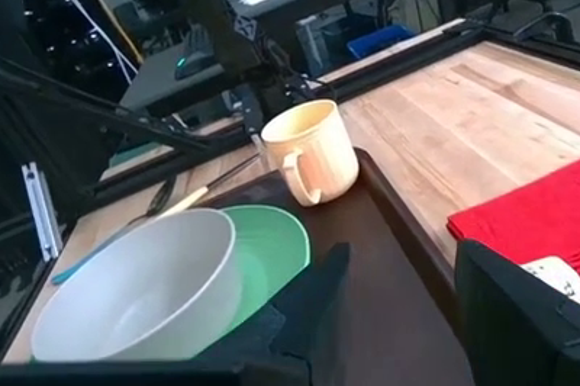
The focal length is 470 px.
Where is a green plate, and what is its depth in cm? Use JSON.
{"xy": [271, 240], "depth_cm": 45.6}
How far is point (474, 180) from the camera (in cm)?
46.2
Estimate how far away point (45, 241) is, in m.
0.655
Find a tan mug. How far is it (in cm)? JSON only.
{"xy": [305, 135], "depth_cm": 46.5}
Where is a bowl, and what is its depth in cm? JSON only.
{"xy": [142, 306], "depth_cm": 43.9}
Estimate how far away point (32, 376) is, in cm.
3.5
